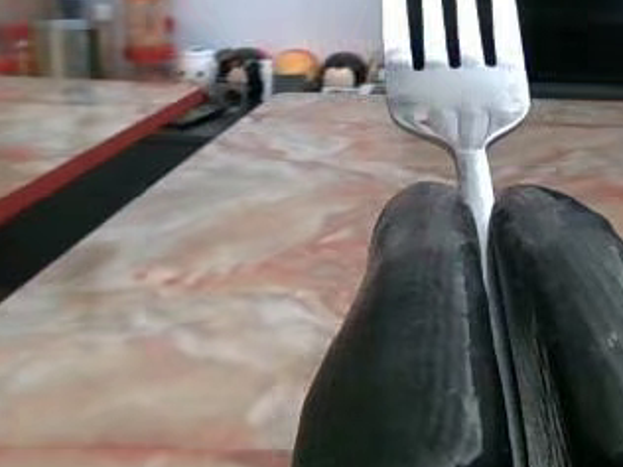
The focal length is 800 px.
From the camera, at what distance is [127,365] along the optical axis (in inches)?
16.21

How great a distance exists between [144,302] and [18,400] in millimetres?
102

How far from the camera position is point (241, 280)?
1.635 feet

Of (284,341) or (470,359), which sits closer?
(470,359)

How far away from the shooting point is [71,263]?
535 mm

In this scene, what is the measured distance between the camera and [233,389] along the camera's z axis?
387mm

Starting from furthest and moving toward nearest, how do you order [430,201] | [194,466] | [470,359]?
1. [194,466]
2. [430,201]
3. [470,359]

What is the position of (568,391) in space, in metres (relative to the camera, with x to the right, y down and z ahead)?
(0.021, 0.013, 0.064)

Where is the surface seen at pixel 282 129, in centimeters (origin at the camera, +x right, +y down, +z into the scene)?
(-3.0, -11.3, 86.3)

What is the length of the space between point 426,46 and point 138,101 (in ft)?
3.001

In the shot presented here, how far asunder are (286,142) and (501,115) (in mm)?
695

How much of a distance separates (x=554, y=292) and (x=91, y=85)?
1086 millimetres

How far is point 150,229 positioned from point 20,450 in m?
0.252

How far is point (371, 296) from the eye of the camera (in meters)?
0.075

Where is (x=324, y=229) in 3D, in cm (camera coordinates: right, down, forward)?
(1.0, -0.4, 57.7)

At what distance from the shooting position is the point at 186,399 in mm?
381

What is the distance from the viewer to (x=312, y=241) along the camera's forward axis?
1.827 ft

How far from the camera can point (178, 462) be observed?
0.339 meters

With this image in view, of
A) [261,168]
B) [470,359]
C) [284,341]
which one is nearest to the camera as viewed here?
[470,359]

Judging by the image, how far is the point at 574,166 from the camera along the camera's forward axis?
71.4cm

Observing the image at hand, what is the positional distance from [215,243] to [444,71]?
44.3 centimetres

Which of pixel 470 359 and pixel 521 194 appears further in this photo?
pixel 521 194

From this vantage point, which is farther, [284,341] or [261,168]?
[261,168]
